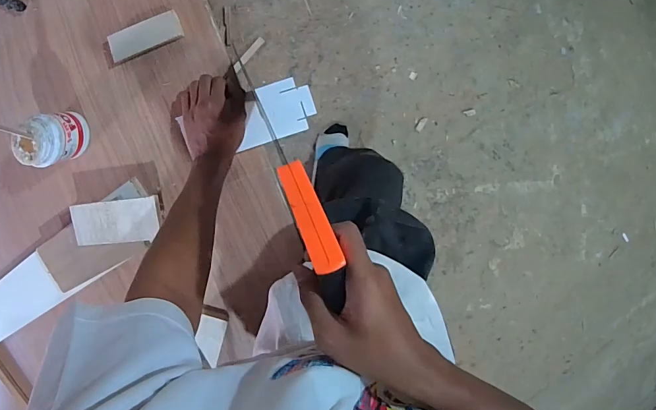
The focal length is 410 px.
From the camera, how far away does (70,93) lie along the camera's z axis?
556 mm

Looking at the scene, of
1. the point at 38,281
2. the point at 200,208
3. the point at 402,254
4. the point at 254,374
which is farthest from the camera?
the point at 38,281

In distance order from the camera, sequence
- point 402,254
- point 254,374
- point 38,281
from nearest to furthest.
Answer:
point 254,374
point 402,254
point 38,281

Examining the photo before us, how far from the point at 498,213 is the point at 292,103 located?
1188 mm

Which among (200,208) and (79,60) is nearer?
(200,208)

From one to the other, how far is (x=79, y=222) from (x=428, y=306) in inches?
21.48

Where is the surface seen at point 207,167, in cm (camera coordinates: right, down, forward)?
(-15.8, -5.0, 51.5)

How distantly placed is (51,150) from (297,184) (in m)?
0.395

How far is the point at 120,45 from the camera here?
530 mm

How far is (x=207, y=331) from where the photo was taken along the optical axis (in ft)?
2.178

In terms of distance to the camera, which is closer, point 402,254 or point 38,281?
point 402,254

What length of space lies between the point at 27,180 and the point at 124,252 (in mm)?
244

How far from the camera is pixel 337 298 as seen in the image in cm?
29.6

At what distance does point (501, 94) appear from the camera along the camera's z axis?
1391 mm

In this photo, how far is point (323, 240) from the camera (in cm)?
28.6

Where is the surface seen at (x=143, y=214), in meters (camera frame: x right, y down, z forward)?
(-0.272, 0.015, 0.558)

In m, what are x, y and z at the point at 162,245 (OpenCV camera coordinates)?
(-0.165, 0.042, 0.382)

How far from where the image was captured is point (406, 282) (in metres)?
0.520

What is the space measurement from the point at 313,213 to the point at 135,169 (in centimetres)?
42.4

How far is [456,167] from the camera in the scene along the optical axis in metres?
1.434

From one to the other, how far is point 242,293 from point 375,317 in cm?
42.7

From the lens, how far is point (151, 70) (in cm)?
56.1
